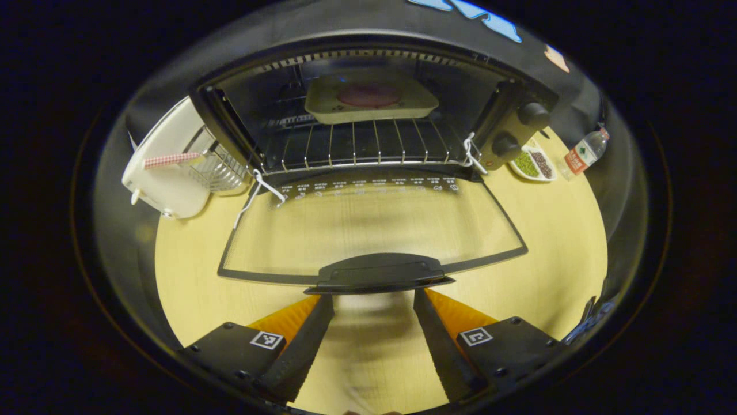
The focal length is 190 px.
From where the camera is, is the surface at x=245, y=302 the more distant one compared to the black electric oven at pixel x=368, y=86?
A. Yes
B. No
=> B
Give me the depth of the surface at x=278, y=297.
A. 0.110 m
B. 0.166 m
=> B
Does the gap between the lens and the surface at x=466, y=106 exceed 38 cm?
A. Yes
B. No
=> B
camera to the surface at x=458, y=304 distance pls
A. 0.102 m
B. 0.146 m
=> A
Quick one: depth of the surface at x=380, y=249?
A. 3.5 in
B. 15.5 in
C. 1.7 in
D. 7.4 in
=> D
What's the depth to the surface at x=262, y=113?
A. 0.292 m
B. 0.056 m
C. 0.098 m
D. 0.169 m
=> D
